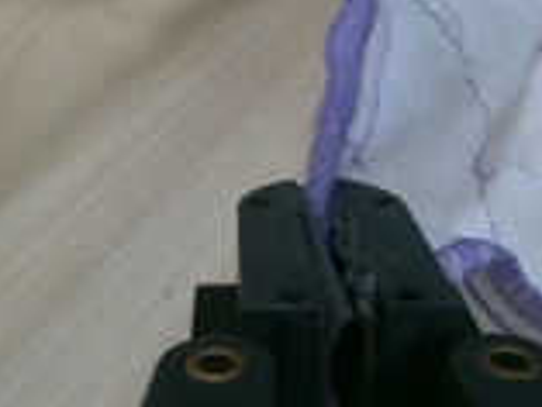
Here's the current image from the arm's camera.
* **point (x=50, y=232) depth (inches):** 6.5
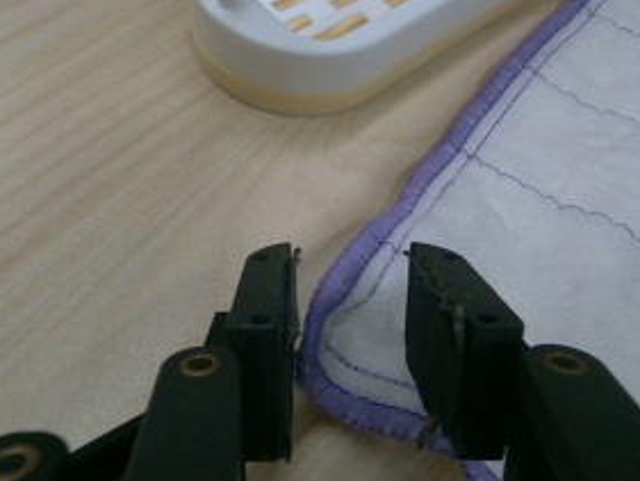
* **point (x=458, y=37) depth (inches):** 6.5
